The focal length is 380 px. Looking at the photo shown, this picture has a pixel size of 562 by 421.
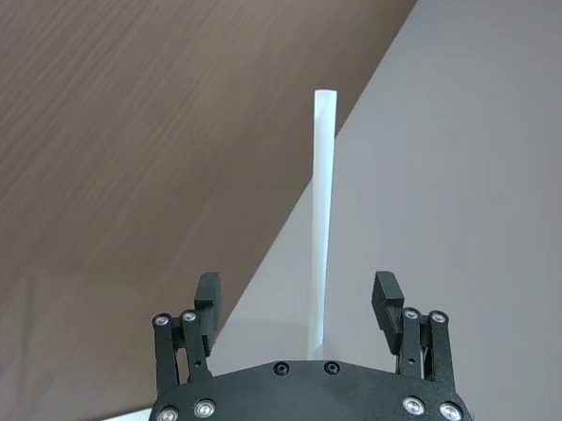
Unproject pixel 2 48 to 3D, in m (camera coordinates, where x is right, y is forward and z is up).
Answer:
(-0.171, 0.229, 0.100)

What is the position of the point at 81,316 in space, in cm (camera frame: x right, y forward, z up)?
(-20.8, 39.0, -11.1)

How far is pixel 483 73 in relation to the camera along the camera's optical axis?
60.1 centimetres

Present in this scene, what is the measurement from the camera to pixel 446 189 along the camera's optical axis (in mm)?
575

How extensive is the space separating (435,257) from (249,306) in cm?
33.4

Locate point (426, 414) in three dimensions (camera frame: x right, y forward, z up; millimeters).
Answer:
(34, 86, -48)

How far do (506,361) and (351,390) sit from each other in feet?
1.666

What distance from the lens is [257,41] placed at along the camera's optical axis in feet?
1.327

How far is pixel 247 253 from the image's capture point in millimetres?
622

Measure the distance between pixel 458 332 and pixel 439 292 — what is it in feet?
0.192

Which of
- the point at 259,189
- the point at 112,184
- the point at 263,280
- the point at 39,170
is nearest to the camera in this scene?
the point at 39,170

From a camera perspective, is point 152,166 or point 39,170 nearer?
point 39,170

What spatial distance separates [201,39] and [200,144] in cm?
11.2

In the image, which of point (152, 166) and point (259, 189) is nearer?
point (152, 166)

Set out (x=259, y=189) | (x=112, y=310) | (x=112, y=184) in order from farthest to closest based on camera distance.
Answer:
(x=259, y=189), (x=112, y=310), (x=112, y=184)

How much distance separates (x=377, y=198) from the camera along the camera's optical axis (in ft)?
2.020

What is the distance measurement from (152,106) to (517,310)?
0.520m

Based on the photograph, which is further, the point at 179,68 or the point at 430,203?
the point at 430,203

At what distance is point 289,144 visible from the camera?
1.847 ft

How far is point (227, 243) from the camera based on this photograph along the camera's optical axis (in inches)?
21.98

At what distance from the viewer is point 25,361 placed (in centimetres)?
35.7

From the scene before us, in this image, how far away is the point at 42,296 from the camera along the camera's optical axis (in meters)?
0.336

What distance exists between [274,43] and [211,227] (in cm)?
24.5
